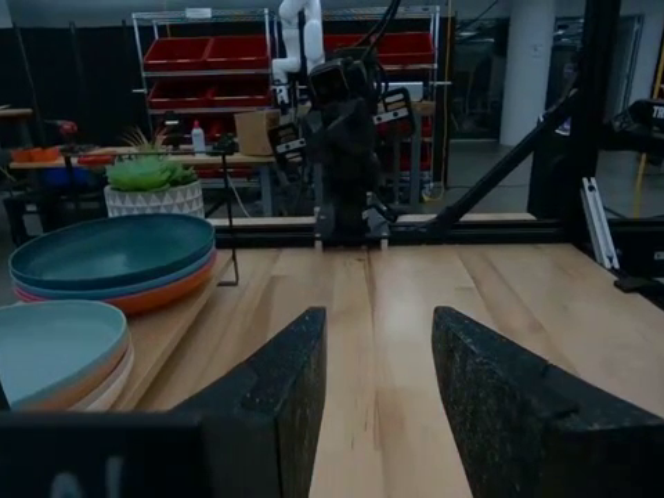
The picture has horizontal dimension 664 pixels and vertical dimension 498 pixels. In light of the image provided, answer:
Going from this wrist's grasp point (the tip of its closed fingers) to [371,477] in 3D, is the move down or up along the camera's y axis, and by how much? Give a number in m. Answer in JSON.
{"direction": "down", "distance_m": 0.132}

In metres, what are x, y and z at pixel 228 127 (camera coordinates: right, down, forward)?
(-0.800, -0.943, 3.525)

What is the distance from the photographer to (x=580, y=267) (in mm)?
621

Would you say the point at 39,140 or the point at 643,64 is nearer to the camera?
the point at 39,140

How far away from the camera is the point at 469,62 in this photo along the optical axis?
4160 mm

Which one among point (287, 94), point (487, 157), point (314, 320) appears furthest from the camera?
point (487, 157)

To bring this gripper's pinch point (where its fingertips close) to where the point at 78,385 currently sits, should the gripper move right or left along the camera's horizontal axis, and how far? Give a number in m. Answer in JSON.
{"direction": "left", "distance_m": 0.169}

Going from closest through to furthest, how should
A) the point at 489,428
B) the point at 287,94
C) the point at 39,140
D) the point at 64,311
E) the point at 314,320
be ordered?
the point at 489,428 < the point at 314,320 < the point at 64,311 < the point at 287,94 < the point at 39,140

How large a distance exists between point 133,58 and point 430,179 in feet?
8.359

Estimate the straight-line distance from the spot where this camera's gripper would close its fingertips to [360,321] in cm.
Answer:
38.8

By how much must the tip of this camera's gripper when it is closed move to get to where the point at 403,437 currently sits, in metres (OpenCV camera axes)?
(0.039, 0.119, 0.218)

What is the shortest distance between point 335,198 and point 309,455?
649 millimetres

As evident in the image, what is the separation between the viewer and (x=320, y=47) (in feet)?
7.844

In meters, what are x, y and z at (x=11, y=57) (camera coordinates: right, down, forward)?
(-2.522, -1.510, 3.595)

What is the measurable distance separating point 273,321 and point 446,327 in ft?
1.371

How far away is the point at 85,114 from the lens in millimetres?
3580

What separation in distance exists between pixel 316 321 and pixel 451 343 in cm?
2.9

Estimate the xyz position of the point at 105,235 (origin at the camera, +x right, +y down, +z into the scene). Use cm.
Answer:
(-26.5, -1.5, 53.2)

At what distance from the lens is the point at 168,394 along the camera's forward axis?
0.380 m

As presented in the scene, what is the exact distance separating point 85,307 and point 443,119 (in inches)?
149.65

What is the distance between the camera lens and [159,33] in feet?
11.843

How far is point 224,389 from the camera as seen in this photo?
6.7 cm

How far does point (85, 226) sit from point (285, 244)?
0.304 meters

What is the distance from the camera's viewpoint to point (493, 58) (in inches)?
162.77

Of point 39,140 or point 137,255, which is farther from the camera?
point 39,140

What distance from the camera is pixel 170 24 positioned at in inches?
142.84

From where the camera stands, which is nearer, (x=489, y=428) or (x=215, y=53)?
(x=489, y=428)
